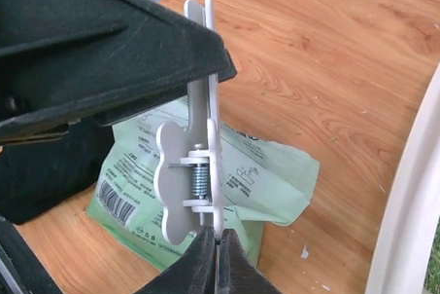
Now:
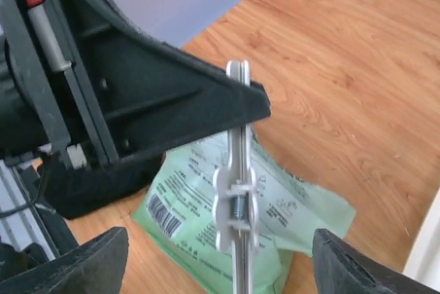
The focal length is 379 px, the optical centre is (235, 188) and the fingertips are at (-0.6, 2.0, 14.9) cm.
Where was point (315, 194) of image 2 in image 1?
[272, 152]
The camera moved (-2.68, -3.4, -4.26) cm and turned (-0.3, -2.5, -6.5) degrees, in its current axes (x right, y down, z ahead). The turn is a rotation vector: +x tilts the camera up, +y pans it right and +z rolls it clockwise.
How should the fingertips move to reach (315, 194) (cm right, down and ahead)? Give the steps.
Match in image 1: (272, 152)
Lens distortion: small
Corrected for the turn = (272, 152) rotated by (0.3, 2.5, 6.5) degrees = (293, 155)
Parallax in y = 155 - 194 = -39 px
Pixels from centre = 155 - 188 = -33 px
Depth = (focal length * move down - pixels from centre * move ahead) / parallax = (379 * (-3.4) - (-33) * (-4.26)) / (-39) = (-1288.6 - 140.58) / (-39) = -1429.18 / (-39) = 36.6 cm
Right of the camera = (x - centre x) * depth / focal length = (315 - 235) * 36.6 / 379 = 7.7 cm
Down from the camera = (y - centre y) * depth / focal length = (194 - 188) * 36.6 / 379 = 0.6 cm
From the fingertips = (right, down, depth) - fingertips = (7.7, 0.6, 36.6) - (-0.6, 2.0, 14.9) = (8.3, -1.4, 21.7) cm
Would the fingertips close on that exact spot? no
